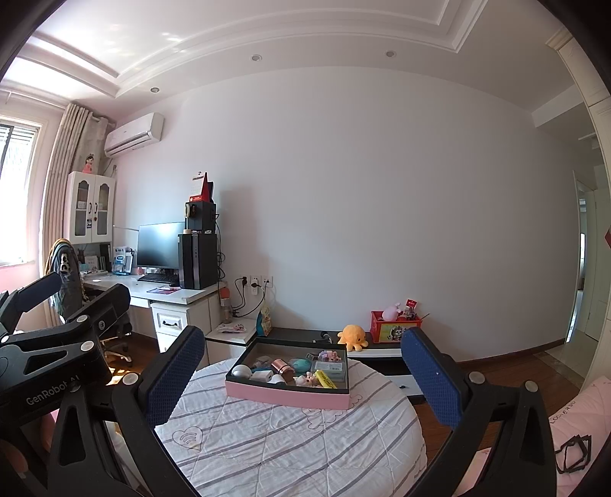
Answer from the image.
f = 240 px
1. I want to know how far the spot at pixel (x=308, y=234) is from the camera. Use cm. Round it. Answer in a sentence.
The distance from the camera to the spot at pixel (x=308, y=234) is 166 cm.
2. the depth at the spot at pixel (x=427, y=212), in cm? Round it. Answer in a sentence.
Along the camera's viewing axis, the spot at pixel (x=427, y=212) is 154 cm out.
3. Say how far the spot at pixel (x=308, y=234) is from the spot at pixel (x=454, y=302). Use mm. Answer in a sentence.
The distance from the spot at pixel (x=308, y=234) to the spot at pixel (x=454, y=302) is 1265 mm.
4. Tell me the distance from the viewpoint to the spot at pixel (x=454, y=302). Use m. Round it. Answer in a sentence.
The spot at pixel (x=454, y=302) is at a depth of 1.55 m.
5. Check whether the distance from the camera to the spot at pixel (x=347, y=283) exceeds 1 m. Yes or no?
yes
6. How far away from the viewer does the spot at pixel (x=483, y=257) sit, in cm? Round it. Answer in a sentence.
The distance from the camera to the spot at pixel (x=483, y=257) is 149 cm.
